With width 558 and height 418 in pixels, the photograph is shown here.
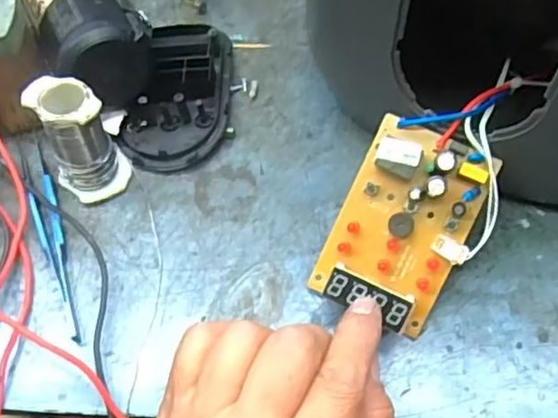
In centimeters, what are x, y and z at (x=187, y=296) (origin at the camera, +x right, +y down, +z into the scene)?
(-4.7, 4.5, 32.1)

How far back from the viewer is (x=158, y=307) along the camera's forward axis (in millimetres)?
319

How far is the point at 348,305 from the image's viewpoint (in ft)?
0.968

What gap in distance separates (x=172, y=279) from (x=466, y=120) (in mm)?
167

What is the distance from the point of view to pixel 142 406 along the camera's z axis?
0.294m

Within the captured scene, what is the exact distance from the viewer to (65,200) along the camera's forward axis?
0.350 meters

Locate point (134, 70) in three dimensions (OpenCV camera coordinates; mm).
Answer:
(-80, -77, 347)

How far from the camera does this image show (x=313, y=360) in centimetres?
25.3

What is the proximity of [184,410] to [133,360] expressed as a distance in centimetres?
5.6

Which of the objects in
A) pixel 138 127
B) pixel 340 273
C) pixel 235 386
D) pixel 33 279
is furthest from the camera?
pixel 138 127

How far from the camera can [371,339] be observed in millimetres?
269

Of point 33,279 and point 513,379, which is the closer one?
point 513,379

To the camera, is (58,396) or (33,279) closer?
(58,396)

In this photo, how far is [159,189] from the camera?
0.354m

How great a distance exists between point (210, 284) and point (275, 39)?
0.178 metres

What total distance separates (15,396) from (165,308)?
0.269ft

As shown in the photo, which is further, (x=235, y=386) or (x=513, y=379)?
(x=513, y=379)

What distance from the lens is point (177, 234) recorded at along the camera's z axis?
34.0cm

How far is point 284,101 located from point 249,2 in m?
0.093

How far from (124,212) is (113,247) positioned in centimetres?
2.3

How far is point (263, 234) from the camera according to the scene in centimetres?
33.9

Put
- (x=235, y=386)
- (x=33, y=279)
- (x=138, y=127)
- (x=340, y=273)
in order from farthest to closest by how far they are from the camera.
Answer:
(x=138, y=127) → (x=33, y=279) → (x=340, y=273) → (x=235, y=386)

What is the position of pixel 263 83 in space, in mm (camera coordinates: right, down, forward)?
(-10, -79, 393)
